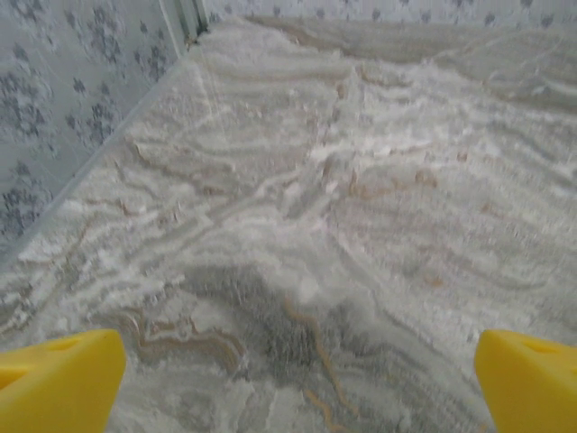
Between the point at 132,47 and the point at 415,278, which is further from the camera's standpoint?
the point at 132,47

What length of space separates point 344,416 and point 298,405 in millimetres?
20

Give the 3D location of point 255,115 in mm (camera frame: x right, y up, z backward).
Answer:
(-30, 81, -285)

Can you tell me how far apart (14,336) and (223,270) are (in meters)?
0.114

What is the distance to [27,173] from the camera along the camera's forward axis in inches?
11.21

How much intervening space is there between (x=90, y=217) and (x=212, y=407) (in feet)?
0.491

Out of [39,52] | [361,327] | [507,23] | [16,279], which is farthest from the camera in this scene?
[507,23]

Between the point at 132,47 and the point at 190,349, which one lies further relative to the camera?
the point at 132,47

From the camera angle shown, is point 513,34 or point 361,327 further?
point 513,34

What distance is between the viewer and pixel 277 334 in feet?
0.572

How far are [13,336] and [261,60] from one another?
0.943ft

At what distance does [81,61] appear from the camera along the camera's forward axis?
0.316 meters

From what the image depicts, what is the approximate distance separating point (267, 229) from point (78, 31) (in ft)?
0.860

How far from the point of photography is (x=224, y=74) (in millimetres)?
329

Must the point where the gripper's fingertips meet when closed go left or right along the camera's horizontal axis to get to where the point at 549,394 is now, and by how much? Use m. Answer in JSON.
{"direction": "right", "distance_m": 0.048}

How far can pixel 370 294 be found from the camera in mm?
183

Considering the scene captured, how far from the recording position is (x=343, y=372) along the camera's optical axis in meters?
0.161

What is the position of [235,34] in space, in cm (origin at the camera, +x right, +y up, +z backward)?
(-6.1, 19.5, -37.7)

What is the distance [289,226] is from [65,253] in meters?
0.139

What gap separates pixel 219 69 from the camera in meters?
0.334

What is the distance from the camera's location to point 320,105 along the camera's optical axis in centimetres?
28.6

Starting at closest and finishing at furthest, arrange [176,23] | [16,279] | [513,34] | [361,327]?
1. [361,327]
2. [16,279]
3. [513,34]
4. [176,23]

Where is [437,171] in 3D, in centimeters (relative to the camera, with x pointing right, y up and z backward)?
(9.5, 3.0, -23.1)

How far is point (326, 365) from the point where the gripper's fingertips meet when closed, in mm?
79

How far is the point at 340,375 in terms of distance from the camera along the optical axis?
160 mm

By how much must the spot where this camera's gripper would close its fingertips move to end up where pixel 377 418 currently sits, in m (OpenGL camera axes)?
(0.034, -0.050, -0.056)

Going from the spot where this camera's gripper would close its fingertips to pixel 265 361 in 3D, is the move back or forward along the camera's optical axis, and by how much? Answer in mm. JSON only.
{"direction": "forward", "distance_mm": 74}
